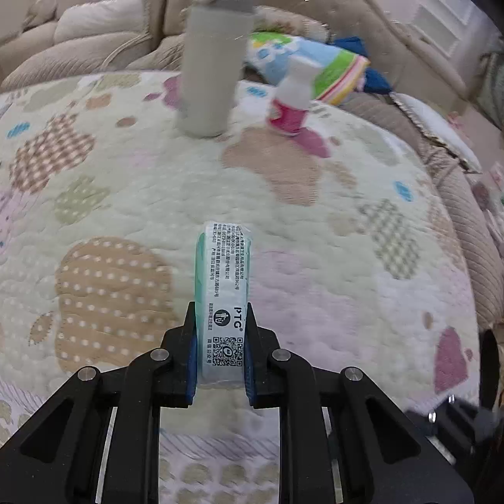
[request] Which side of the small pink bottle seen at <293, 96> is the tall grey tumbler on, left or right?
[reply] Left
[request] With y measured upward from the image's bottom edge, which of the tall grey tumbler or the teal tissue packet seen at <224, 294> comes first when sorting by y ascending?
[reply] The teal tissue packet
[request] Which direction word would mislead someone about where the small pink bottle seen at <293, 96> is relative to the tall grey tumbler, right or left?
[reply] Left
[request] A robot ignoring depth compares the image sizes of the teal tissue packet seen at <224, 294> and the small pink bottle seen at <293, 96>. Would it overestimate or underestimate the true size of the teal tissue packet seen at <224, 294> relative to the small pink bottle seen at <293, 96>?
[reply] Overestimate
[request] If someone wrongly assumed the teal tissue packet seen at <224, 294> and the small pink bottle seen at <293, 96> were equally far from the camera, would they underestimate or overestimate how big the teal tissue packet seen at <224, 294> is compared with the small pink bottle seen at <293, 96>?
[reply] Overestimate
